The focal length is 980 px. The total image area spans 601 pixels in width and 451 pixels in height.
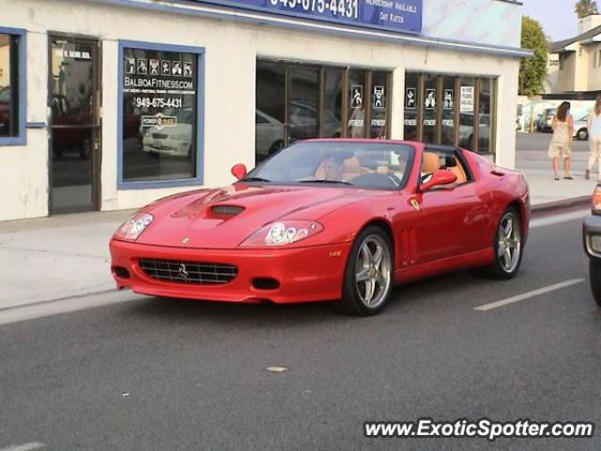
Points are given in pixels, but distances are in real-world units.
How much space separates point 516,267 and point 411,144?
1.81 meters

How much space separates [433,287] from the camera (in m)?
9.02

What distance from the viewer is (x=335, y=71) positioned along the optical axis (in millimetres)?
18062

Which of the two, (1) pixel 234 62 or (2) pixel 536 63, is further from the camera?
(2) pixel 536 63

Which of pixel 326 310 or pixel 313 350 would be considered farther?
pixel 326 310

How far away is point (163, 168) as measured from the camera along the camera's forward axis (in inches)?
582

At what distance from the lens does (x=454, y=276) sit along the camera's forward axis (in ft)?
31.5

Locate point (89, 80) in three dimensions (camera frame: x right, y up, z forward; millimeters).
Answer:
(-2870, 1975, 13367)

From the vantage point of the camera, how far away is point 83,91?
43.6ft

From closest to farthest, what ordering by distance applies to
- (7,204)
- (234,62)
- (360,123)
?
(7,204) < (234,62) < (360,123)

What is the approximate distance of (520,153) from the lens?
1344 inches

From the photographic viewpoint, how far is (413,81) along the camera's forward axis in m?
20.2

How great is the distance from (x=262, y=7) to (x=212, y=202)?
8.86 metres

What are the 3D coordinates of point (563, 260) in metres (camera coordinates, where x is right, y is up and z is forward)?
(2.87, -0.38, 10.69)

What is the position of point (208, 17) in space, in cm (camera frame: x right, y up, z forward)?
(-140, 315, 1489)

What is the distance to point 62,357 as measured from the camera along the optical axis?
6.35 m

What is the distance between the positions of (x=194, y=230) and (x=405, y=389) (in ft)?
7.56

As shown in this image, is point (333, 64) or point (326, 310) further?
point (333, 64)

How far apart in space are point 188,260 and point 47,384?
65.0 inches

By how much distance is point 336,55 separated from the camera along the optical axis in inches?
701

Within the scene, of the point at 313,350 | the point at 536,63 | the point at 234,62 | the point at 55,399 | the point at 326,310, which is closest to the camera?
the point at 55,399

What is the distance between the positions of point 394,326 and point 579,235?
21.3 feet

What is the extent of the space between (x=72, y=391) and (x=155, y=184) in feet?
30.0
